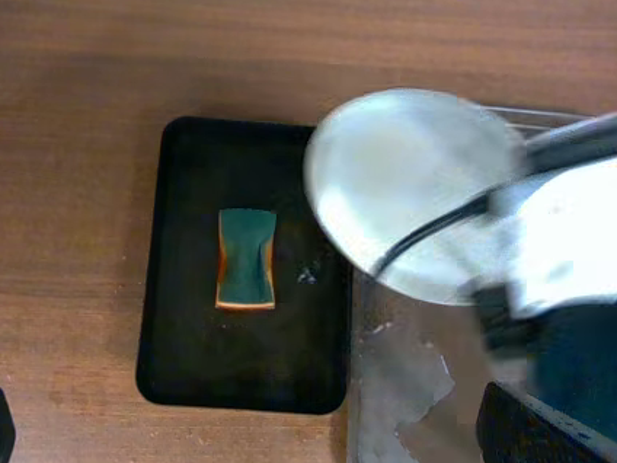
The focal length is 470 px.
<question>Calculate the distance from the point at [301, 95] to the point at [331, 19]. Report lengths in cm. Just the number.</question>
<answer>10.4</answer>
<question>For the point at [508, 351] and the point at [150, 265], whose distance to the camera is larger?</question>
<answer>point at [150, 265]</answer>
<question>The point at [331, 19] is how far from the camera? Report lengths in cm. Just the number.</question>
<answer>55.6</answer>
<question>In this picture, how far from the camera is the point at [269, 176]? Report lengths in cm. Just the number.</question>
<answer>49.4</answer>
